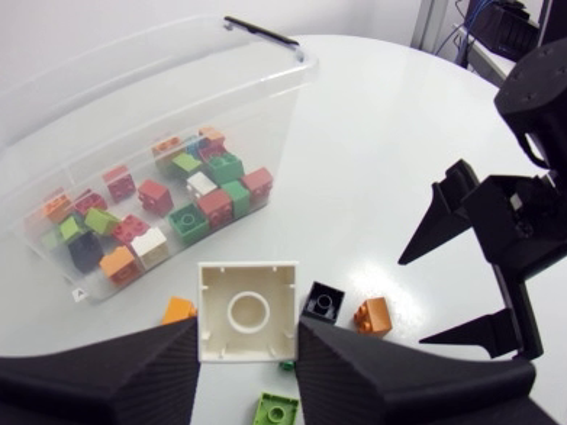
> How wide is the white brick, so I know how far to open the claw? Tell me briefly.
31 millimetres or so.
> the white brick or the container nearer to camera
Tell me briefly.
The white brick is closer.
